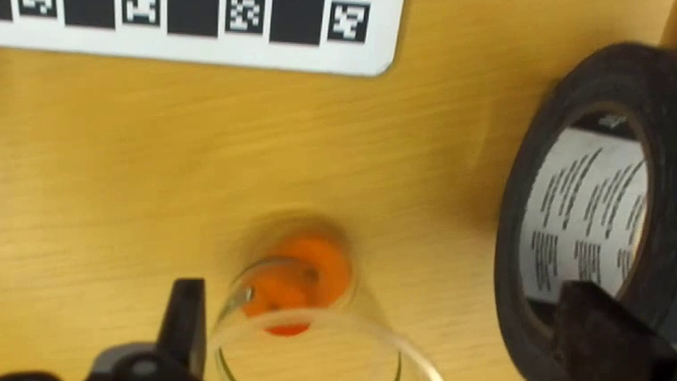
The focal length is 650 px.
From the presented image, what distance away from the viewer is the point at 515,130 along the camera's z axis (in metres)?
0.290

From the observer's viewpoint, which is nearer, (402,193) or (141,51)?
(141,51)

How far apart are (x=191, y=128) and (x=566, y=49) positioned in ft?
0.513

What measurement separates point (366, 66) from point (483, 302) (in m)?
0.132

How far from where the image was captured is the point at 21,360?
12.37 inches

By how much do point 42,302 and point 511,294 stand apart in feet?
0.704

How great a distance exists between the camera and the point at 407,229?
0.304 m

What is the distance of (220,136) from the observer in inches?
10.94

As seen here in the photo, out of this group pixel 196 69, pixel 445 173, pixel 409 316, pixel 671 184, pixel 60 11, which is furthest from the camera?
pixel 409 316

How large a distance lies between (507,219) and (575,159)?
0.038 meters

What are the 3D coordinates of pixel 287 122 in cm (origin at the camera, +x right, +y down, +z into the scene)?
(-2.2, -2.9, 27.9)

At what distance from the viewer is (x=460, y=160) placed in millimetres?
293

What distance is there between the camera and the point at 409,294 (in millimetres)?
318

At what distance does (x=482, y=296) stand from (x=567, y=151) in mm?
88

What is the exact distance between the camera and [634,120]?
0.217 metres

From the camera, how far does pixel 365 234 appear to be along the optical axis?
0.995 ft

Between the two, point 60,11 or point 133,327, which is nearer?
point 60,11

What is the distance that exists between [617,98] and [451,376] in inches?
6.72

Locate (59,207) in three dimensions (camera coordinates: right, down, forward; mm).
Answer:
(-126, 8, 284)

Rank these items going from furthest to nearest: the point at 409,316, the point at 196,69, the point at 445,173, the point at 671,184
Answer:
the point at 409,316 > the point at 445,173 > the point at 196,69 > the point at 671,184

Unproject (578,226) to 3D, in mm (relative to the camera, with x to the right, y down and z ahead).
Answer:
(97, 15, 282)

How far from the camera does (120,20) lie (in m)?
0.248

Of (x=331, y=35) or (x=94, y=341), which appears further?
(x=94, y=341)
